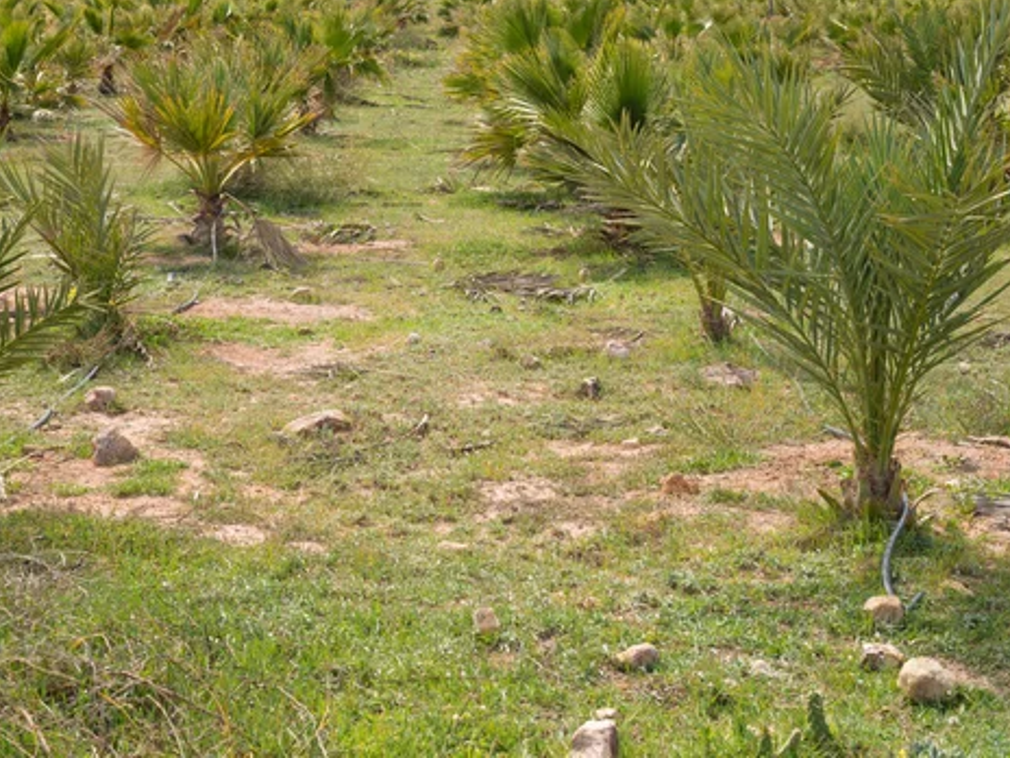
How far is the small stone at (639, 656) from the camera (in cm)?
414.8
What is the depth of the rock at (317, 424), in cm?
660.9
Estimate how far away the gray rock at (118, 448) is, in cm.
623.0
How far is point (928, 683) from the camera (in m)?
3.912
